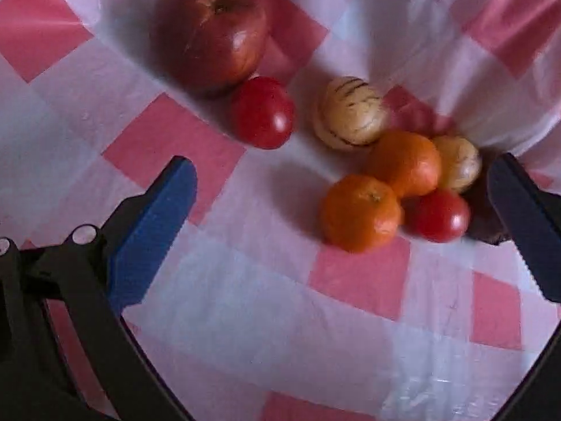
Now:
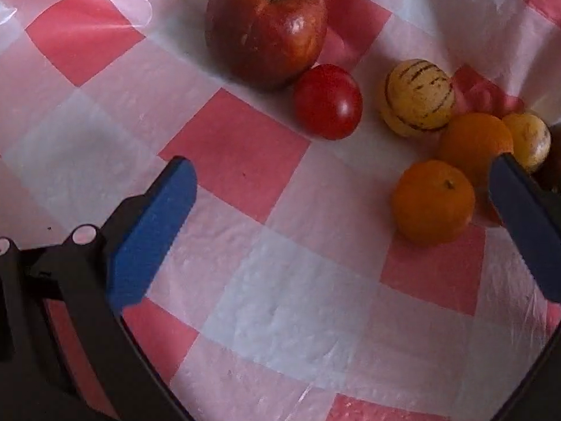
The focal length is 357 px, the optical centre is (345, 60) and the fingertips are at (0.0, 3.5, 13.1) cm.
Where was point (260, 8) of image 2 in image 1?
[205, 18]
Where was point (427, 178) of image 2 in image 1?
[355, 191]
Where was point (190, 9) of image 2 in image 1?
[138, 11]
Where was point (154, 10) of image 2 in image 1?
[103, 9]
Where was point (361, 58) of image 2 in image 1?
[297, 72]
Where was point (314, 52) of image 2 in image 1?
[253, 64]
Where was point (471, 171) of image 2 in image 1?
[399, 186]
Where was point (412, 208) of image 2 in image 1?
[340, 218]
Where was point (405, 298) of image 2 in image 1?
[333, 303]
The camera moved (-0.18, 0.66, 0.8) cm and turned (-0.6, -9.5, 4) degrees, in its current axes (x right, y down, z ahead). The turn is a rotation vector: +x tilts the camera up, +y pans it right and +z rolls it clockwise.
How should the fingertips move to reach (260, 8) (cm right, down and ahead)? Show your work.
Match in image 1: (205, 18)
Lens distortion: small
With the camera's turn undone = (205, 18) rotated by (0.6, 9.5, -4) degrees = (267, 24)
Parallax in y = 24 - 8 = 16 px
Pixels from centre = 24 - 60 = -36 px
Depth = (focal length · move down - pixels from centre · move ahead) / parallax = (357 · 0.66 - (-36) · 0.8) / 16 = (235.62 - (-28.8)) / 16 = 264.42 / 16 = 16.5 cm
Right of the camera ≈ -4.1 cm
Down from the camera ≈ -2.5 cm
From the fingertips = (right, down, depth) - fingertips = (-4.1, -2.5, 16.5) - (0.0, 3.5, 13.1) = (-4.1, -6.0, 3.4) cm
Between the fingers? no
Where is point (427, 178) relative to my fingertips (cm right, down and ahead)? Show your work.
Match in image 1: (355, 191)
Lens distortion: small
With the camera's turn undone = (355, 191) rotated by (0.6, 9.5, -4) degrees = (424, 186)
Parallax in y = 186 - 178 = 8 px, too small to triangulate
Estimated depth ≈ 15.4 cm
Right of the camera ≈ 3.8 cm
Down from the camera ≈ 5.4 cm
From the fingertips = (right, down, depth) - fingertips = (3.8, 5.4, 15.4) - (0.0, 3.5, 13.1) = (3.8, 1.9, 2.3) cm
Between the fingers? no
